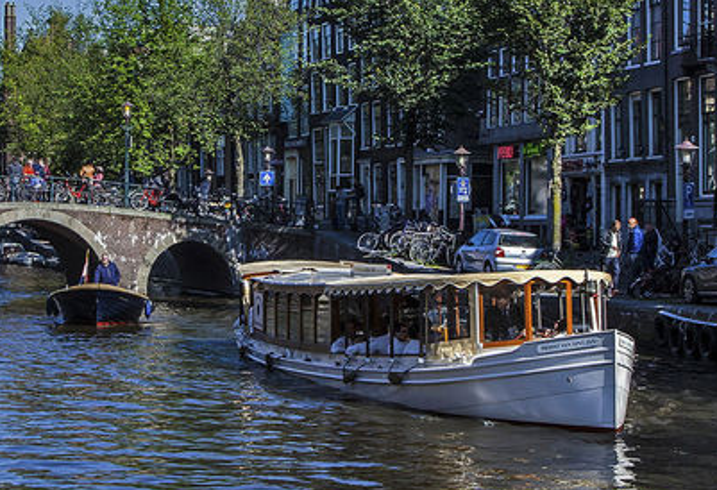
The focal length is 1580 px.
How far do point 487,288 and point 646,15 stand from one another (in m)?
26.4

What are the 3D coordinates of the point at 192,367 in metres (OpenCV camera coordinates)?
(-3.61, 2.66, 34.12)

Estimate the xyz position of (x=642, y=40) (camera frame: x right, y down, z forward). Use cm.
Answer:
(907, -656, 5116)

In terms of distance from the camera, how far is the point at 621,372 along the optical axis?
24.3m

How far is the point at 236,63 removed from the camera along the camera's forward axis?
223 feet

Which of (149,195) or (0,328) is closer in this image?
(0,328)

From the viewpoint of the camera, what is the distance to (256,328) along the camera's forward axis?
1393 inches

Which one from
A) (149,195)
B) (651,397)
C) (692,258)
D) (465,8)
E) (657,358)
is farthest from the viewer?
(149,195)

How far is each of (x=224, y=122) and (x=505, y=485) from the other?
49.3 meters

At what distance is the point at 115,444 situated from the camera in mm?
21945

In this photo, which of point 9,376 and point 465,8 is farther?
point 465,8

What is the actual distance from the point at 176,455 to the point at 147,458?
57 centimetres

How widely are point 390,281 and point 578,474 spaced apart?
876 centimetres

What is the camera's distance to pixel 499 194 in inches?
2420

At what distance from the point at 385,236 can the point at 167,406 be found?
2468cm

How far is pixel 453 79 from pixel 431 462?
32795 mm

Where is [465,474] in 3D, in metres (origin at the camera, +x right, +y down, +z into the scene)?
(1.38, 2.97, 20.67)

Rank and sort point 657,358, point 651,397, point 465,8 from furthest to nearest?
point 465,8 → point 657,358 → point 651,397

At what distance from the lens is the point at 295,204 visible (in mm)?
71960

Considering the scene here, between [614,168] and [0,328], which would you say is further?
[614,168]

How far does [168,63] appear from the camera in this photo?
68657 millimetres

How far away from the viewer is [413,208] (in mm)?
60015

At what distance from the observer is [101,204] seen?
189 ft
